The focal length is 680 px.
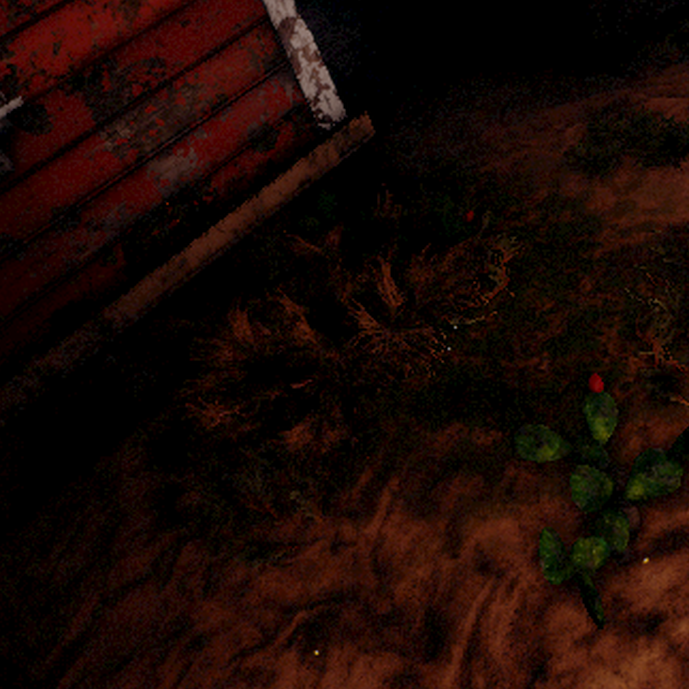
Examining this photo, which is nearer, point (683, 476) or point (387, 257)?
point (683, 476)

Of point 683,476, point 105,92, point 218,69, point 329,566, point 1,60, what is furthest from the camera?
point 218,69

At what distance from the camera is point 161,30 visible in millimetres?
3012

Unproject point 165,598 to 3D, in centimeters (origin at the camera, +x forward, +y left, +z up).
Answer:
(277, 71, -102)

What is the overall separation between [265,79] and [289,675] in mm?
2606

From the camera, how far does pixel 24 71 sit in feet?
9.08

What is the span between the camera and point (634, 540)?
2.14 metres

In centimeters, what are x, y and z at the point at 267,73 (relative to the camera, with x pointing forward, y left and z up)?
(333, 35, 127)

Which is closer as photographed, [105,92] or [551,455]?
[551,455]

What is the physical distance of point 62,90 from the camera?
2.87 metres

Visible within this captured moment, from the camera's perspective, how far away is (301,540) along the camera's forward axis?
2.68 meters

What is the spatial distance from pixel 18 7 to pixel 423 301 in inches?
74.2

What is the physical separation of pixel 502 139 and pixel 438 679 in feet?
10.8

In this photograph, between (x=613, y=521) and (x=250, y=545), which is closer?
(x=613, y=521)

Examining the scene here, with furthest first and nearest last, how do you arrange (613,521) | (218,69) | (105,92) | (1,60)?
(218,69), (105,92), (1,60), (613,521)

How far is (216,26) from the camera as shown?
3129 millimetres

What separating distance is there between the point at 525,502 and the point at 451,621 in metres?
0.50

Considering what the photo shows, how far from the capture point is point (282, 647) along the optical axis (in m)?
2.38

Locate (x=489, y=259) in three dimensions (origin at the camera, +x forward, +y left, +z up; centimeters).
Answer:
(340, -74, 42)

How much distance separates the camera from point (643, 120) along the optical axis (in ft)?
12.0

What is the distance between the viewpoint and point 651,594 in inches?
79.3

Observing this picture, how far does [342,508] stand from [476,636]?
773 millimetres

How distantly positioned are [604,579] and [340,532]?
1.00 m
